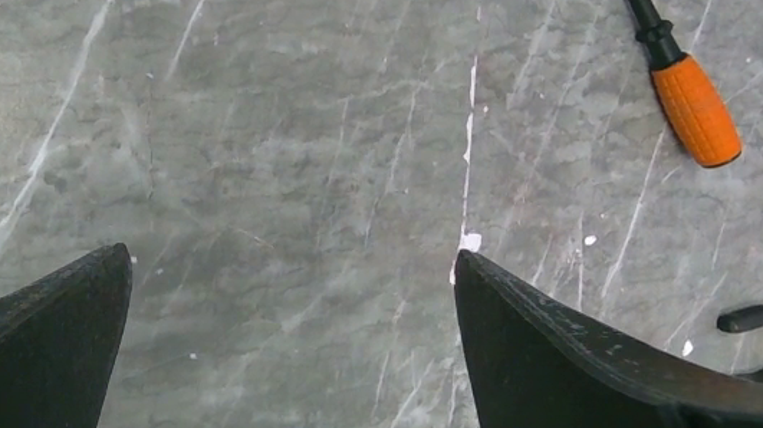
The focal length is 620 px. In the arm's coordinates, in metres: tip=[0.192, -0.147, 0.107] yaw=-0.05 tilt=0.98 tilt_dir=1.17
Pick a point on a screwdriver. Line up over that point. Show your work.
Screwdriver: at (687, 95)
Going straight down, the gripper lands at: (181, 236)
Error right in the image ≈ 0.263 m
Error up in the image ≈ 0.072 m
Image right, in the arm's axes = (cos(yaw), sin(yaw)) = (cos(-0.05), sin(-0.05)) = (0.999, -0.050)
Image up, in the arm's axes = (-sin(yaw), cos(yaw)) = (0.050, 0.999)
Move = error right * image right + error up * image up = 0.263 * (0.999, -0.050) + 0.072 * (0.050, 0.999) = (0.266, 0.059) m
Target = tip + move = (0.192, -0.147) + (0.266, 0.059) = (0.458, -0.088) m
Distance to move = sqrt(0.266^2 + 0.059^2) = 0.272 m
Lined up already (within 0.02 m)? 0.272 >= 0.02, so no
